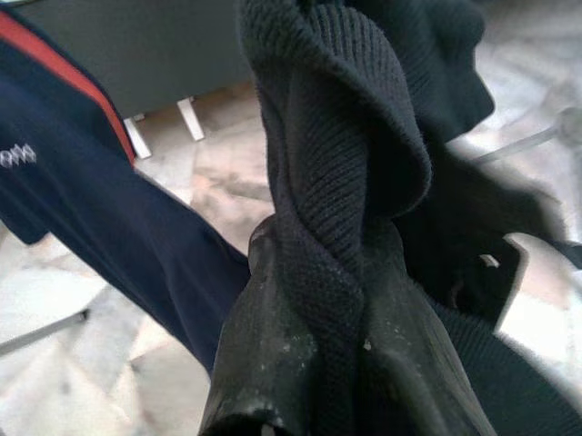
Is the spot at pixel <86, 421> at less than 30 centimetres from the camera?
no
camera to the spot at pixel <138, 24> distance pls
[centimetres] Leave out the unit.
82.3
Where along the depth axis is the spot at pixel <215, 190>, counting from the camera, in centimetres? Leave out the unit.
104.0
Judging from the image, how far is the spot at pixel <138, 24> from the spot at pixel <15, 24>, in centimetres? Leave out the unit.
66.7
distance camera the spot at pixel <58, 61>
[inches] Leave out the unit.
10.6
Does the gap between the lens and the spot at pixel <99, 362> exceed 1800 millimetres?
no
